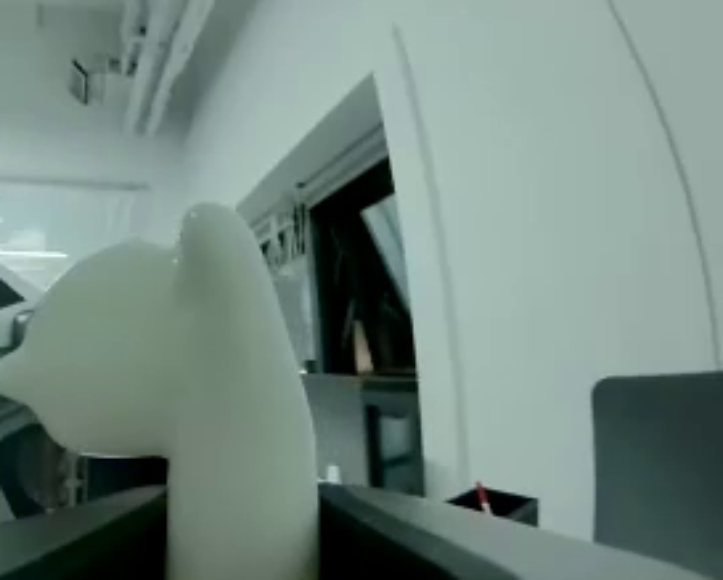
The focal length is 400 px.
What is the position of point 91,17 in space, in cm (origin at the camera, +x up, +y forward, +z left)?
(205.1, 215.2, 189.1)

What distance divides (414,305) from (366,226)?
2.793ft

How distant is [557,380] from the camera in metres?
0.683

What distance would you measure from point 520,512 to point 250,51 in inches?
80.49

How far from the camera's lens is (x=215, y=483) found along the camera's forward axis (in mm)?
78

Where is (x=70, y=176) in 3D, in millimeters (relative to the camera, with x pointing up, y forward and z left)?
(793, 2227, 1972)

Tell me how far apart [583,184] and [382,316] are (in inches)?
44.41

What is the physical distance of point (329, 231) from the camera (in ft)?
5.571

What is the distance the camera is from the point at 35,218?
2.148m

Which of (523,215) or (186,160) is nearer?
(523,215)

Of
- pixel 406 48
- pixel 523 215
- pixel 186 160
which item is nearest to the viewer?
pixel 523 215

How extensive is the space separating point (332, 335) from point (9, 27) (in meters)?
3.086

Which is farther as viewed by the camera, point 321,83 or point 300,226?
point 300,226

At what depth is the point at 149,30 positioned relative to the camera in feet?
5.835

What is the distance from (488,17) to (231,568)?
0.954 meters

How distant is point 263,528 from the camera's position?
3.06 inches

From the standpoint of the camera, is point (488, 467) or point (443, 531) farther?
point (488, 467)

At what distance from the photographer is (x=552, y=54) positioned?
652 millimetres

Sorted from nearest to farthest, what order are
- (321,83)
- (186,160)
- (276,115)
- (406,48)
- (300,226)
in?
(406,48), (321,83), (276,115), (300,226), (186,160)

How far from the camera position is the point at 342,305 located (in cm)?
167.9

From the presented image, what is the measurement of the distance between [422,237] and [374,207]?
788 mm

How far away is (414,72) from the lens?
91.6 cm

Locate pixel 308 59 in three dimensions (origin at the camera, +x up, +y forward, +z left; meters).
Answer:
(0.815, 1.296, 0.158)
